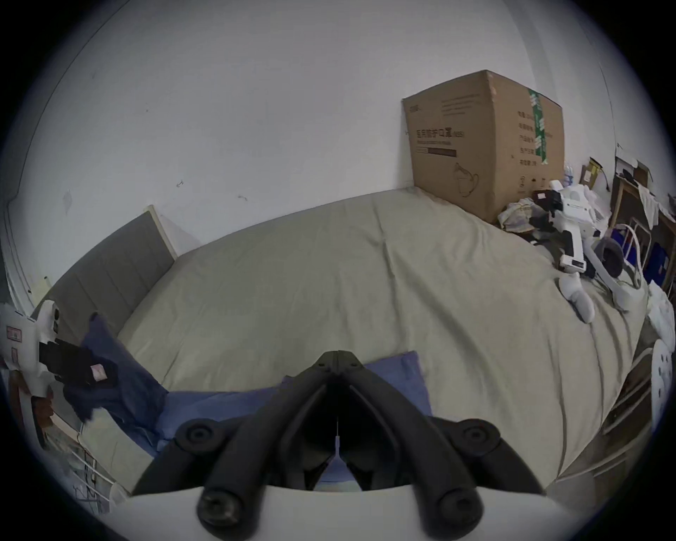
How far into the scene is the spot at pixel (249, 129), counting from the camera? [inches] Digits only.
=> 29.5
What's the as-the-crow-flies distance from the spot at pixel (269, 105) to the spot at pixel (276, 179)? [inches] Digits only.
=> 15.1
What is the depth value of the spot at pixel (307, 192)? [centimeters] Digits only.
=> 97.2
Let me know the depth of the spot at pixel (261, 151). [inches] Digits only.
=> 32.4
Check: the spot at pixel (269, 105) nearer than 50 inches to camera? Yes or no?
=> Yes
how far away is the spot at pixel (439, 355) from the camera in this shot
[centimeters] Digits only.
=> 24.7
